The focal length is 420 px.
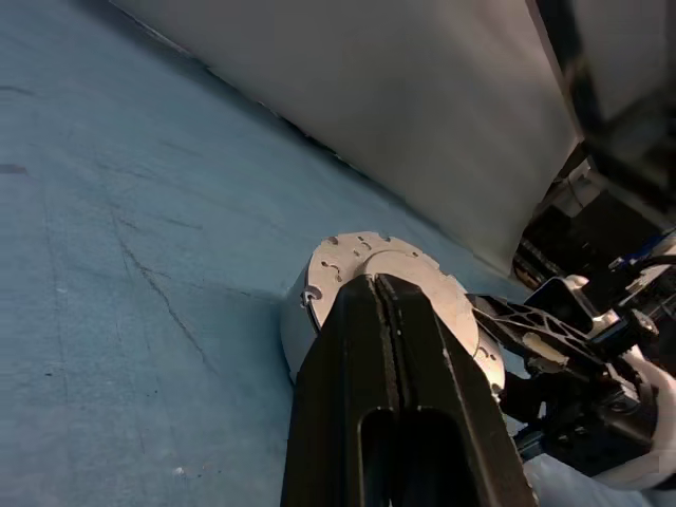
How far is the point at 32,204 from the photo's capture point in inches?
5.73

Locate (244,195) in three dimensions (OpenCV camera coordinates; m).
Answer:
(-0.064, -0.042, 0.287)

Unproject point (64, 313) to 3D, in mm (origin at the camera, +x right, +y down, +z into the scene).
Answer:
(-80, 17, 121)

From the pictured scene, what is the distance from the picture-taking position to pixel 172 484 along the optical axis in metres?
0.106

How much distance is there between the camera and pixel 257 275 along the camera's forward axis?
0.710 ft

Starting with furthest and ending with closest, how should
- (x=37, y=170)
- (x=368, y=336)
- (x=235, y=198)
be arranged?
(x=235, y=198)
(x=37, y=170)
(x=368, y=336)

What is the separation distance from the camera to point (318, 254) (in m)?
0.167

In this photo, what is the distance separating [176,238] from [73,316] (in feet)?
0.242

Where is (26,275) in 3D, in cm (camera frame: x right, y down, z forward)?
(-9.2, 0.5, 12.2)

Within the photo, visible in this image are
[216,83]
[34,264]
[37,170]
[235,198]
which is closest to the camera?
[34,264]

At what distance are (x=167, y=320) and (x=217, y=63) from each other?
1.482ft

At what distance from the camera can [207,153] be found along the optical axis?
299 mm

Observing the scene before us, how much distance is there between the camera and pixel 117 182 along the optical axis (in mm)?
193

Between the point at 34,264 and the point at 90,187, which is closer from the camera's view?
the point at 34,264

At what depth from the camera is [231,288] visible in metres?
0.190

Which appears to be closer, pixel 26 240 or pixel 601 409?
pixel 26 240

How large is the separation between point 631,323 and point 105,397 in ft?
0.648

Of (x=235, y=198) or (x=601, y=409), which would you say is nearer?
(x=601, y=409)

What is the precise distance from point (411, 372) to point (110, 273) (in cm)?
12.3

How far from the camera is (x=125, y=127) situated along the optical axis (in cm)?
24.0

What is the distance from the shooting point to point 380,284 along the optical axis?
89 millimetres

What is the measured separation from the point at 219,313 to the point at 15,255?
7.1 centimetres

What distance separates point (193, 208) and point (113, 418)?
0.135m
